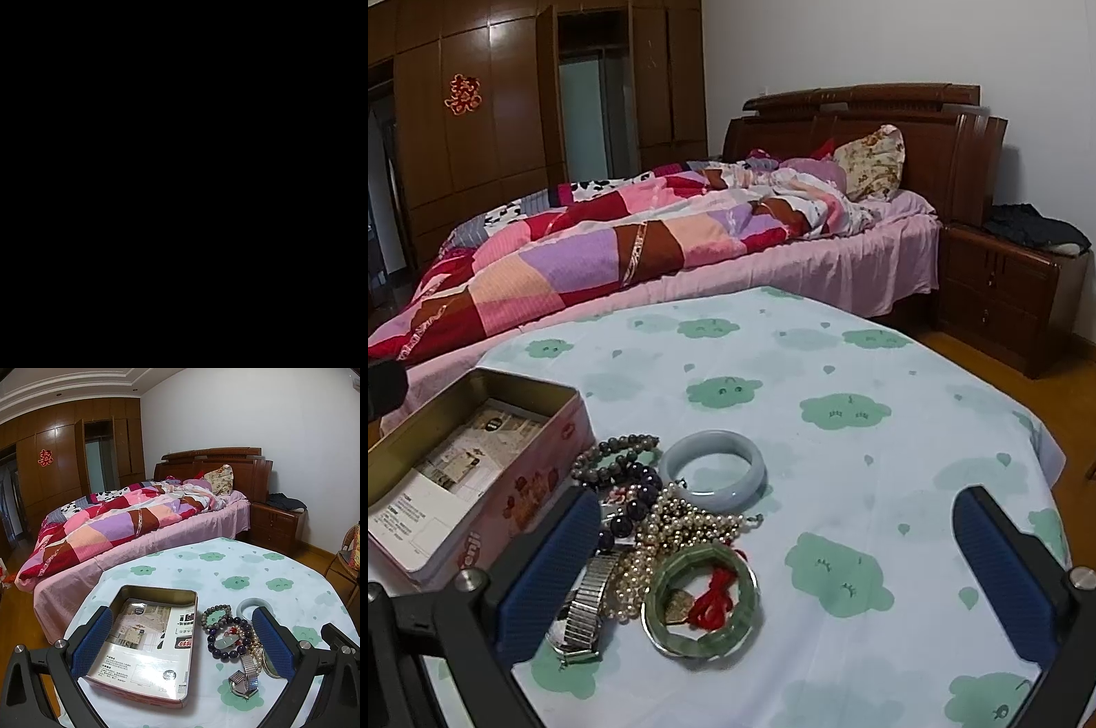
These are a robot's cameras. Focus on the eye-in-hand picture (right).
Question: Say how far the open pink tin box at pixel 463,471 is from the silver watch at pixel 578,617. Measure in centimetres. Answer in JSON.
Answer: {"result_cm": 18.4}

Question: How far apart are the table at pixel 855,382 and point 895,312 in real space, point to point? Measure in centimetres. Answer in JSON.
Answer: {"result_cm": 140.2}

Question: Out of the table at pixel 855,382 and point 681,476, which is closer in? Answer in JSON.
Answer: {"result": "point 681,476"}

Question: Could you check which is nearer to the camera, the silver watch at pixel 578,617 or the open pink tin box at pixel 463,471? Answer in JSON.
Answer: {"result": "silver watch"}

